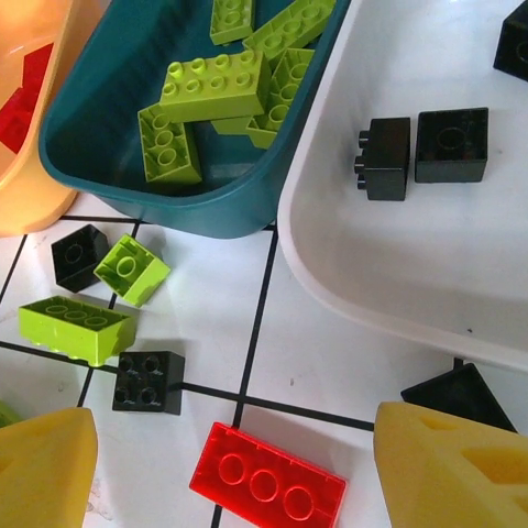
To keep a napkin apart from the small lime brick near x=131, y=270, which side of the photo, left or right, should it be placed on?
Right
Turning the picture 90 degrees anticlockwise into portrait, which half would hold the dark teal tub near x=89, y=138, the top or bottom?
Bottom
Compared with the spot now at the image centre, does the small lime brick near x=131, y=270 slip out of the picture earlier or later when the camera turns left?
Later
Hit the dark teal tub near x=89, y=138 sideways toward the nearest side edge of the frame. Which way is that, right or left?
Left
